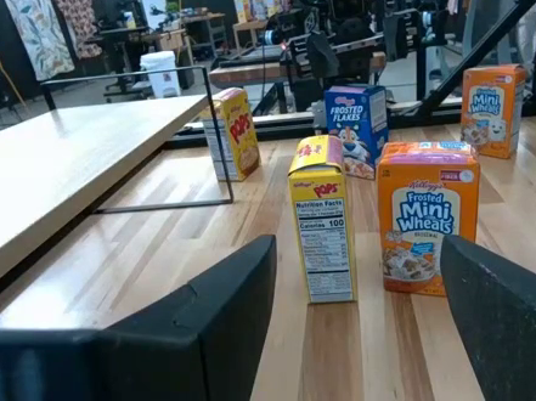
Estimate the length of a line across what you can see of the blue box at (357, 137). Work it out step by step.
Actual size ≈ 12.7 cm
Edge pixels: (354, 85), (361, 177)
Size in the image = √((361 − 354)² + (177 − 85)²) = 92 px
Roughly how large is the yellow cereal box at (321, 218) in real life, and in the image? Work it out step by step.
Actual size ≈ 13.9 cm
Edge pixels: (311, 138), (333, 301)
Size in the image = √((333 − 311)² + (301 − 138)²) = 164 px
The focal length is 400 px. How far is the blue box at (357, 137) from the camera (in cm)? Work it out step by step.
Distance = focal length × actual size ÷ size in the image = 400 × 12.7 ÷ 92 = 55.2 cm
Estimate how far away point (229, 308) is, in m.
0.07
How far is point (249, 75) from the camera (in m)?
1.73
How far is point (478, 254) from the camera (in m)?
0.09
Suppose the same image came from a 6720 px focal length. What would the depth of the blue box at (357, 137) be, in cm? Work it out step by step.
Distance = focal length × actual size ÷ size in the image = 6720 × 12.7 ÷ 92 = 927.7 cm
